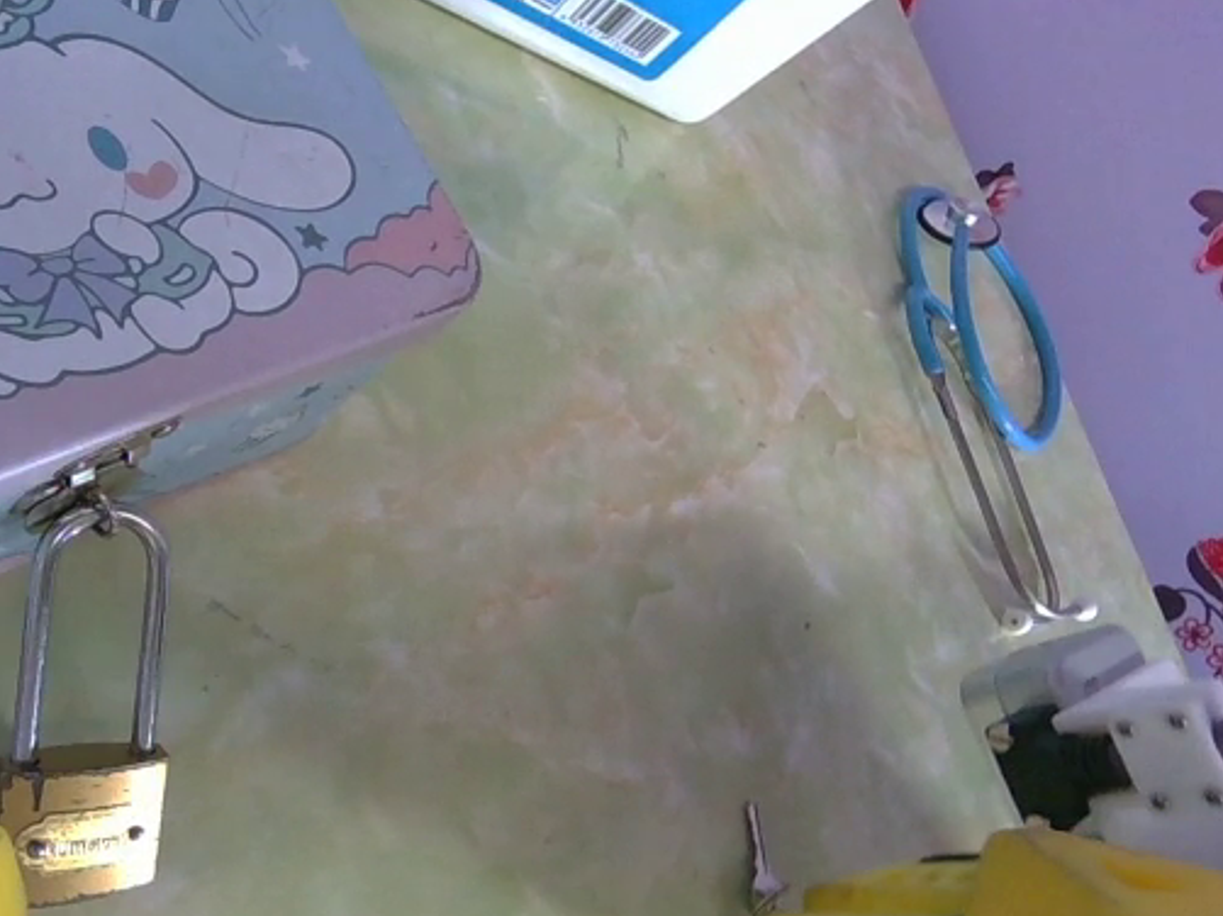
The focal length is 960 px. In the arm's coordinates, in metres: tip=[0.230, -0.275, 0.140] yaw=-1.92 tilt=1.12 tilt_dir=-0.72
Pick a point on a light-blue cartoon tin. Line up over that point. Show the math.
Light-blue cartoon tin: pixel (20, 205)
Spot straight below the gripper: (113, 909)
Offset right in the image ≈ -0.055 m
Offset up in the image ≈ 0.090 m
Image right, in the arm's axes = (cos(yaw), sin(yaw)) = (cos(-1.92), sin(-1.92)) = (-0.342, -0.940)
Image up, in the arm's axes = (-sin(yaw), cos(yaw)) = (0.940, -0.342)
Move = offset right × image right + offset up × image up = -0.055 × (-0.342, -0.940) + 0.090 × (0.940, -0.342) = (0.103, 0.021) m
Target = tip + move = (0.230, -0.275) + (0.103, 0.021) = (0.333, -0.254) m
Distance to move = √(0.103² + 0.021²) = 0.105 m
Lined up before the move (within 0.02 m)? 0.105 ≥ 0.02, so no
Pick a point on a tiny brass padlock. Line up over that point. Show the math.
Tiny brass padlock: pixel (79, 824)
Spot straight below the gripper: (113, 909)
Offset right in the image ≈ -0.014 m
Offset up in the image ≈ 0.012 m
Image right, in the arm's axes = (cos(yaw), sin(yaw)) = (cos(-1.92), sin(-1.92)) = (-0.342, -0.940)
Image up, in the arm's axes = (-sin(yaw), cos(yaw)) = (0.940, -0.342)
Move = offset right × image right + offset up × image up = -0.014 × (-0.342, -0.940) + 0.012 × (0.940, -0.342) = (0.016, 0.009) m
Target = tip + move = (0.230, -0.275) + (0.016, 0.009) = (0.246, -0.266) m
Distance to move = √(0.016² + 0.009²) = 0.018 m
Lined up before the move (within 0.02 m)? 0.018 < 0.02, so yes
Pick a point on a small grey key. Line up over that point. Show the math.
Small grey key: pixel (758, 856)
Spot straight below the gripper: (113, 909)
Offset right in the image ≈ 0.188 m
Offset up in the image ≈ 0.027 m
Image right, in the arm's axes = (cos(yaw), sin(yaw)) = (cos(-1.92), sin(-1.92)) = (-0.342, -0.940)
Image up, in the arm's axes = (-sin(yaw), cos(yaw)) = (0.940, -0.342)
Move = offset right × image right + offset up × image up = 0.188 × (-0.342, -0.940) + 0.027 × (0.940, -0.342) = (-0.039, -0.186) m
Target = tip + move = (0.230, -0.275) + (-0.039, -0.186) = (0.191, -0.461) m
Distance to move = √((-0.039)² + (-0.186)²) = 0.190 m
Lined up before the move (within 0.02 m)? 0.190 ≥ 0.02, so no
